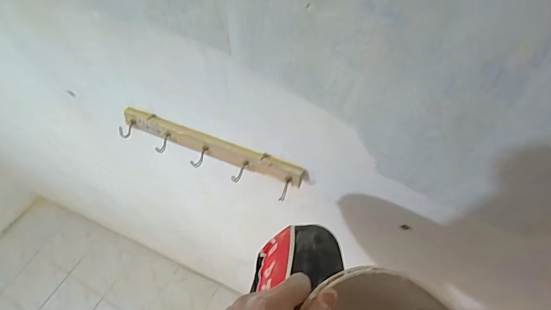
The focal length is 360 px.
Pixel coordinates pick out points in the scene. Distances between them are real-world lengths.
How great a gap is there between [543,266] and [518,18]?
637 mm

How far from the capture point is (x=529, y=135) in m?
0.388

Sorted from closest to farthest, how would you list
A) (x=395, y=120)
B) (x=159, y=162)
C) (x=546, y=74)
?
(x=546, y=74)
(x=395, y=120)
(x=159, y=162)

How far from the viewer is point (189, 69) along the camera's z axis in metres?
0.576

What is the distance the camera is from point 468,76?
14.46 inches

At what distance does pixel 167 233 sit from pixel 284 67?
91.81 inches

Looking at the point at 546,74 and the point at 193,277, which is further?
the point at 193,277

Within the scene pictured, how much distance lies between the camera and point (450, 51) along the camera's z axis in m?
0.353

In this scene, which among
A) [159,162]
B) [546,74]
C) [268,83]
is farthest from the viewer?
[159,162]

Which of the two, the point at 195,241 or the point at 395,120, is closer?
the point at 395,120

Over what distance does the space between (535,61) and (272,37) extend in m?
0.268

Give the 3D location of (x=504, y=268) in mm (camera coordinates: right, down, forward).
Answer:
(500, 247, 791)

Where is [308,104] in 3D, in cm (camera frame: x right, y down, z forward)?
(4.7, -7.1, 51.2)

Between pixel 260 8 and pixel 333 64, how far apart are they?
105 millimetres

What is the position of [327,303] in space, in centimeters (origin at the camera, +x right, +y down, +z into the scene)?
(4.4, 12.5, 30.4)

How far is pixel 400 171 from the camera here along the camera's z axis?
54.4 cm

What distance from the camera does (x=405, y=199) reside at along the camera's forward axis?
0.605 metres

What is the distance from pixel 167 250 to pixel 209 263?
1.043 feet

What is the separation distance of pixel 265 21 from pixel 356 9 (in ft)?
0.367

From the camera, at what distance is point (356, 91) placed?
44.5 cm

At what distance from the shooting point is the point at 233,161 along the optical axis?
0.720m

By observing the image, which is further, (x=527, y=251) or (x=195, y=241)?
(x=195, y=241)

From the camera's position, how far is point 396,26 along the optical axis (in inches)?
13.99
